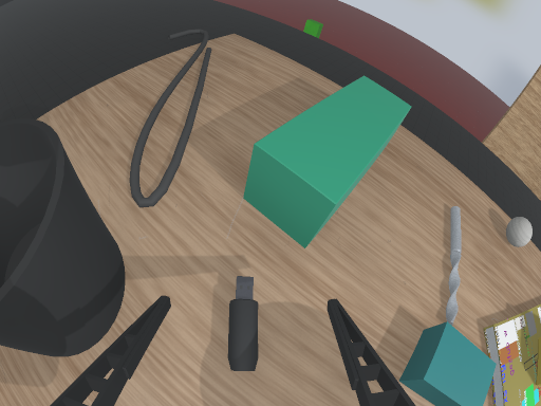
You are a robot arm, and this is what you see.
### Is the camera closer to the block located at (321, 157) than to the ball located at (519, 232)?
yep

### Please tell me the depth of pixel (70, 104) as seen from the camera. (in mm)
Looks like 185 mm.

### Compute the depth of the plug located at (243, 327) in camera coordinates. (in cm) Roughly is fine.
Somewhere near 11 cm.

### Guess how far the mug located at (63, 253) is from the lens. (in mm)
About 64 mm from the camera.

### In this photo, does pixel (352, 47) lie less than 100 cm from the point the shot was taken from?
nope

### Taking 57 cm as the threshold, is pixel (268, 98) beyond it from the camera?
nope

